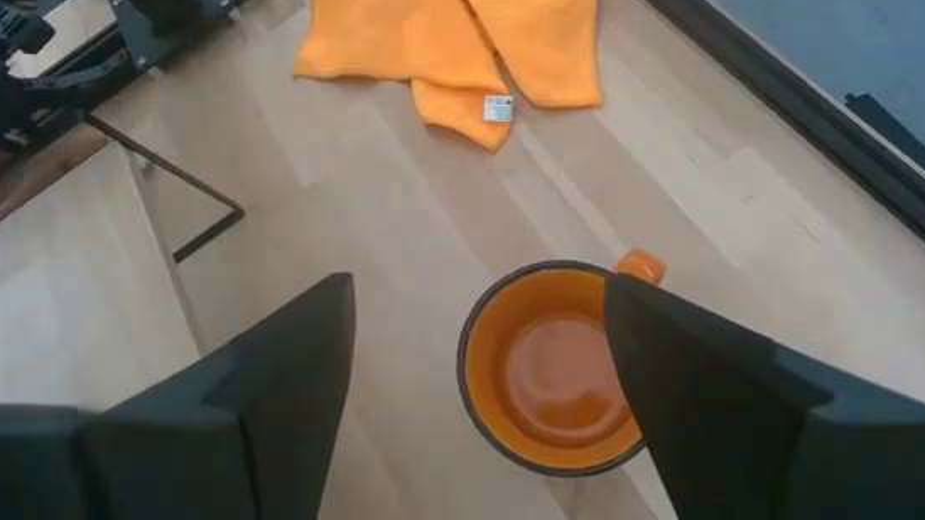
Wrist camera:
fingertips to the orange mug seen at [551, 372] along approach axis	21 centimeters
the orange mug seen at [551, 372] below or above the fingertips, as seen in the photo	below
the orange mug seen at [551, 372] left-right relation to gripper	right
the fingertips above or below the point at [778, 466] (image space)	above
